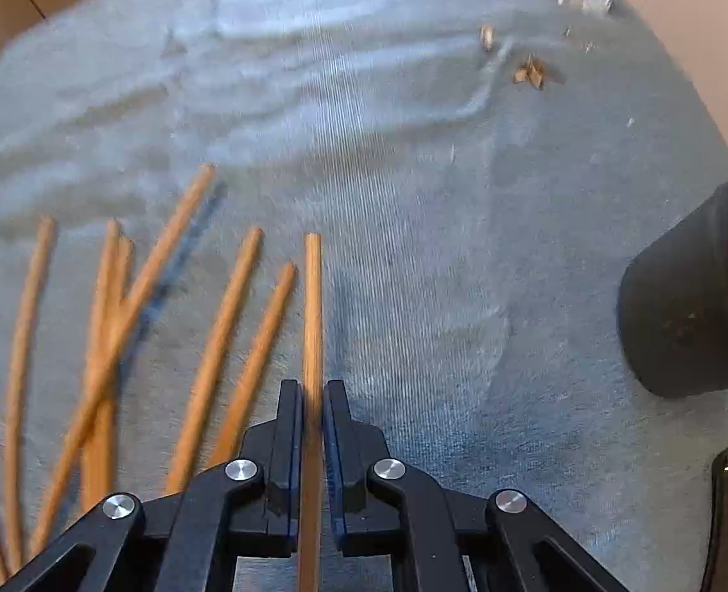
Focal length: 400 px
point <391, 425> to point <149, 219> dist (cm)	15.0
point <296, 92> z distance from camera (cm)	19.4
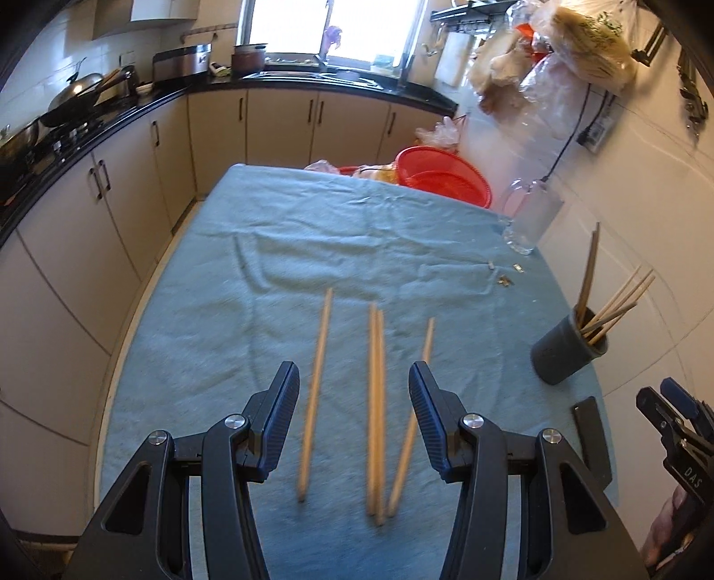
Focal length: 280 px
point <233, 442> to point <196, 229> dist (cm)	37.8
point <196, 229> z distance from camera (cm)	35.4
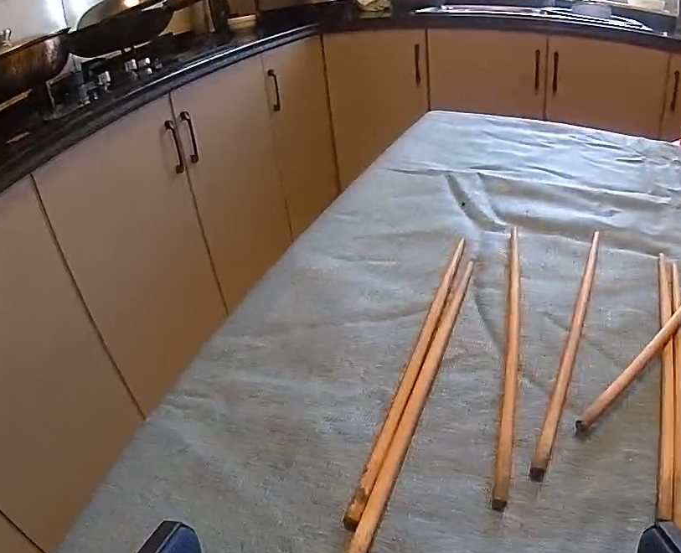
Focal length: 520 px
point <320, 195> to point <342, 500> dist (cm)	163.7
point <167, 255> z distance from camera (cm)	112.5
